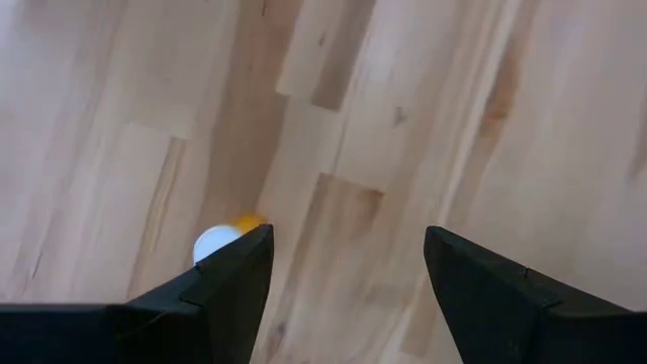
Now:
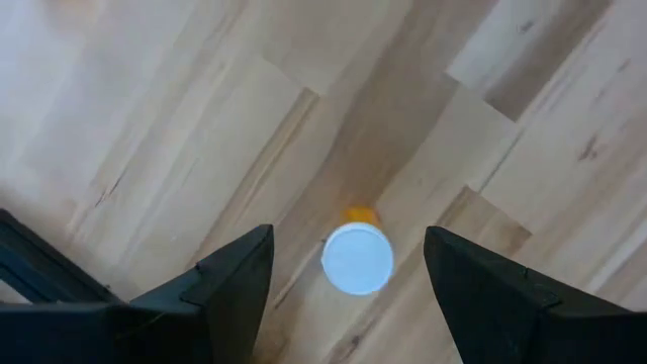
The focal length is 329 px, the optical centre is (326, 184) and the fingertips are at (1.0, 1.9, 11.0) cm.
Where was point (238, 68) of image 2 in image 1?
[113, 136]
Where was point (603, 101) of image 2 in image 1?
[394, 78]
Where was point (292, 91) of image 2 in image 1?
[162, 142]
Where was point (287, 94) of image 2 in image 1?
[159, 146]
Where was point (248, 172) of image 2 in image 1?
[148, 218]
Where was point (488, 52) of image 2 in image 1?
[301, 67]
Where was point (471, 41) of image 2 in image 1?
[286, 63]
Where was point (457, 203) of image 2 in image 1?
[320, 188]
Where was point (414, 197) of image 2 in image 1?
[286, 194]
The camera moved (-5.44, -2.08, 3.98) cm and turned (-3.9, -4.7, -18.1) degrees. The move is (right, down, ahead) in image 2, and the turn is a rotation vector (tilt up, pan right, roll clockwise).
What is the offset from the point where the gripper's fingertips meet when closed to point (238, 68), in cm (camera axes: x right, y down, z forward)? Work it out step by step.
Same point in image 1: (113, 136)
Lens distortion: small
Corrected for the turn = (113, 136) rotated by (3.9, 4.7, 18.1) degrees = (173, 58)
Parallax in x = 173 - 238 = -65 px
Pixels from centre = 173 - 326 = -153 px
Depth = (focal length * move right - pixels from centre * move ahead) / parallax = (329 * (-5.44) - (-153) * 3.98) / (-65) = (-1789.76 - (-608.94)) / (-65) = -1180.82 / (-65) = 18.2 cm
Right of the camera = (x - centre x) * depth / focal length = (238 - 326) * 18.2 / 329 = -4.9 cm
Down from the camera = (y - centre y) * depth / focal length = (68 - 184) * 18.2 / 329 = -6.4 cm
Offset = (right, down, depth) - fingertips = (-4.9, -6.4, 18.2) - (1.0, 1.9, 11.0) = (-5.9, -8.3, 7.2) cm
Is that point where the fingertips would close? no
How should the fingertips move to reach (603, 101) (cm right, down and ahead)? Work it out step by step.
Same point in image 1: (394, 78)
Lens distortion: small
Corrected for the turn = (394, 78) rotated by (3.9, 4.7, 18.1) degrees = (459, 82)
Parallax in x = 459 - 603 = -144 px
Pixels from centre = 459 - 326 = 133 px
Depth = (focal length * move right - pixels from centre * move ahead) / parallax = (329 * (-5.44) - 133 * 3.98) / (-144) = (-1789.76 - 529.34) / (-144) = -2319.1 / (-144) = 16.1 cm
Right of the camera ~ 13.8 cm
Down from the camera ~ -4.1 cm
Offset = (right, down, depth) - fingertips = (13.8, -4.1, 16.1) - (1.0, 1.9, 11.0) = (12.8, -6.0, 5.1) cm
Is that point where the fingertips would close? no
